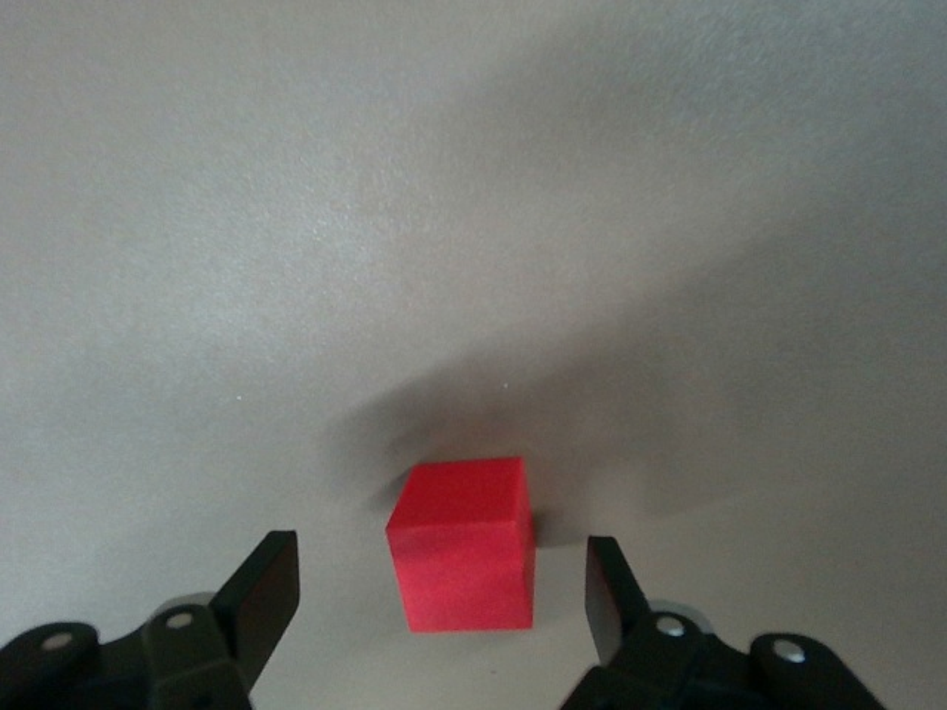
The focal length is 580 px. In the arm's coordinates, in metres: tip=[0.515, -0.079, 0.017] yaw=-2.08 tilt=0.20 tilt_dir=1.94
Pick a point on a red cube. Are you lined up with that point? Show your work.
Red cube: pixel (459, 531)
Going straight down, the gripper lands at: (442, 578)
Gap right in the image ≈ 0.006 m
Gap up in the image ≈ 0.017 m
Image right, in the arm's axes = (cos(yaw), sin(yaw)) = (cos(-2.08), sin(-2.08)) = (-0.487, -0.873)
Image up, in the arm's axes = (-sin(yaw), cos(yaw)) = (0.873, -0.487)
Move = gap right × image right + gap up × image up = 0.006 × (-0.487, -0.873) + 0.017 × (0.873, -0.487) = (0.012, -0.014) m
Target = tip + move = (0.515, -0.079) + (0.012, -0.014) = (0.527, -0.093) m
Distance to move = √(0.012² + (-0.014)²) = 0.018 m
Lined up (within 0.02 m)? 0.018 < 0.02, so yes
